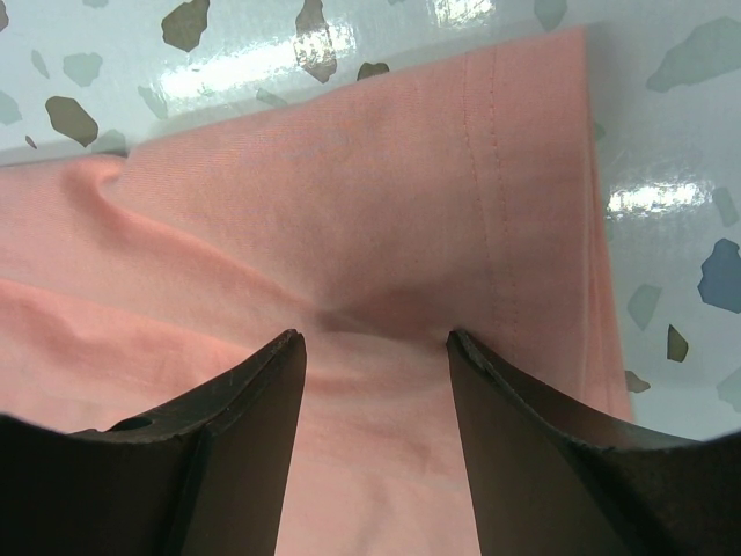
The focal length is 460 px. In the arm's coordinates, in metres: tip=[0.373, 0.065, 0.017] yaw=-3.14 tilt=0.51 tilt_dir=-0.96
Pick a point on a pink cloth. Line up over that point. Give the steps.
Pink cloth: pixel (387, 213)
Spot straight below the gripper: (377, 336)
Error right in the picture ~ 0.003 m
Error up in the picture ~ 0.043 m
Picture right, in the arm's axes = (cos(yaw), sin(yaw)) = (cos(-3.14), sin(-3.14)) = (-1.000, -0.002)
Picture up, in the arm's axes = (-sin(yaw), cos(yaw)) = (0.002, -1.000)
Move = error right * picture right + error up * picture up = 0.003 * (-1.000, -0.002) + 0.043 * (0.002, -1.000) = (-0.003, -0.043) m
Target = tip + move = (0.373, 0.065) + (-0.003, -0.043) = (0.370, 0.022) m
Length of the move = sqrt((-0.003)**2 + (-0.043)**2) = 0.043 m
Lined up before the move (within 0.02 m)? 0.043 >= 0.02, so no
